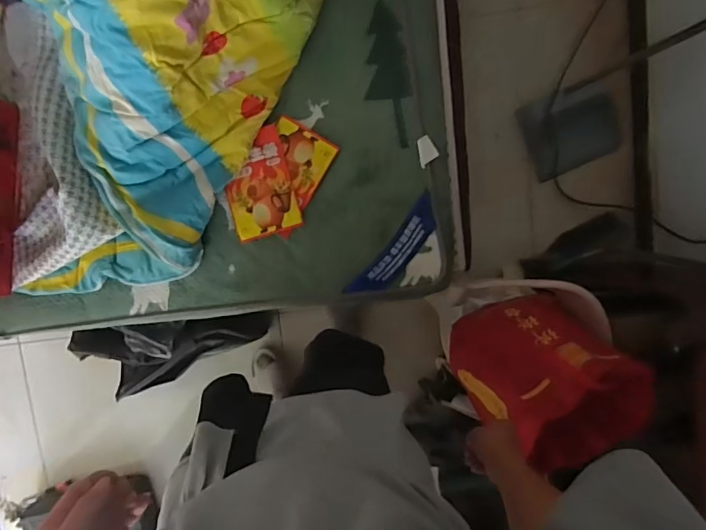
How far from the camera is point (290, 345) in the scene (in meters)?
1.510

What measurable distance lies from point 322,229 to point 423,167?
244 millimetres

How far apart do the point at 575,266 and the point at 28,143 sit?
1390 mm

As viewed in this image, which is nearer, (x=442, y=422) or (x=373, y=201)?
(x=373, y=201)

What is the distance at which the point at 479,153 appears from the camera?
148.2 cm

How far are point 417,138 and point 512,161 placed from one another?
1.903 feet

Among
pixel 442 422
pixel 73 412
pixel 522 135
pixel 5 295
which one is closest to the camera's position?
pixel 5 295

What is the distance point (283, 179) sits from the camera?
999 millimetres

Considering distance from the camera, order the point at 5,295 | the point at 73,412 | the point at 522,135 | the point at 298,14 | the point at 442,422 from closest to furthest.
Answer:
1. the point at 298,14
2. the point at 5,295
3. the point at 442,422
4. the point at 522,135
5. the point at 73,412

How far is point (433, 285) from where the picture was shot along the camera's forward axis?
1022mm

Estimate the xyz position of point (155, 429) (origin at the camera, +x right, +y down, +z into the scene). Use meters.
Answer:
(-0.744, 0.620, 1.829)

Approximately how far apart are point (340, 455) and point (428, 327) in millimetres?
982

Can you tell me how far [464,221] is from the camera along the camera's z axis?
1060 mm

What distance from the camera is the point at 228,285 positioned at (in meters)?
1.014

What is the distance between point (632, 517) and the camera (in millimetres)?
344

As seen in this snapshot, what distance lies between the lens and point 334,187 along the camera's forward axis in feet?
3.271

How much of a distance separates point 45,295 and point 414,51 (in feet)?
3.038

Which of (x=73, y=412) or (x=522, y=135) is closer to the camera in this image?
(x=522, y=135)

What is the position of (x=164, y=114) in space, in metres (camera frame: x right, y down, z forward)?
(-0.330, -0.264, 0.849)

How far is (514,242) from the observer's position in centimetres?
148.9

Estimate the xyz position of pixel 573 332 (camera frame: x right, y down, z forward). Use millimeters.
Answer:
(524, 160, 1154)

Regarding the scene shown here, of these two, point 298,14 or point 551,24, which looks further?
point 551,24

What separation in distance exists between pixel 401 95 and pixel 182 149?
1.457ft
